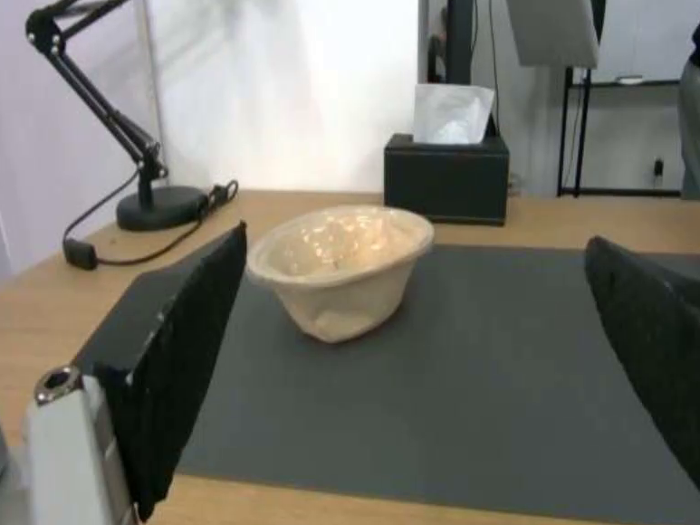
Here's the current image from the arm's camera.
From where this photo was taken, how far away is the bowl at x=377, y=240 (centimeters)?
I'd say 53.4 cm.

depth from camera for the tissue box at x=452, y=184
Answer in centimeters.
Close to 71.6 cm.

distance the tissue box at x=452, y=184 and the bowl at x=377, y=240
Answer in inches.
Straight line: 9.1 in.

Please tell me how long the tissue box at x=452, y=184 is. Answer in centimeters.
I'd put the tissue box at x=452, y=184 at 19.8 cm.

